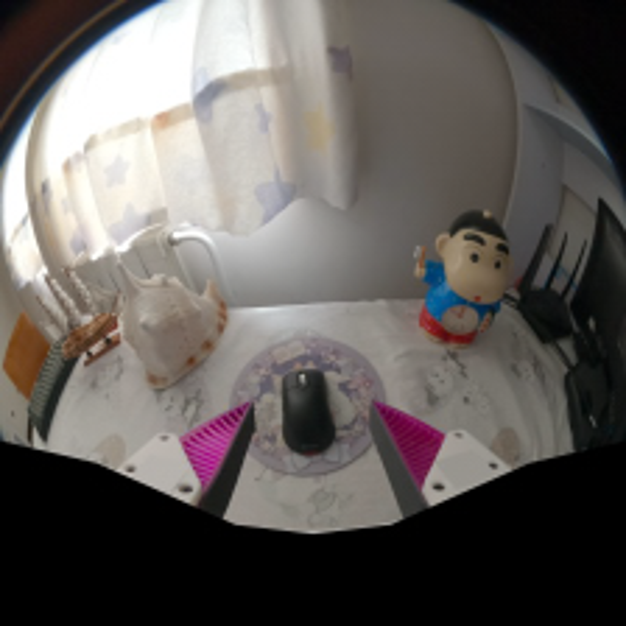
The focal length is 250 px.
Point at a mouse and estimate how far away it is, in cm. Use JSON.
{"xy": [308, 420], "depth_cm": 28.1}
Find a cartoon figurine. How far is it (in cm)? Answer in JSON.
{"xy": [465, 292], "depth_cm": 28.0}
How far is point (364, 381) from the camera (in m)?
0.35
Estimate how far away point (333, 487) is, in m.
0.25
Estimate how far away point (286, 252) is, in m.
0.68
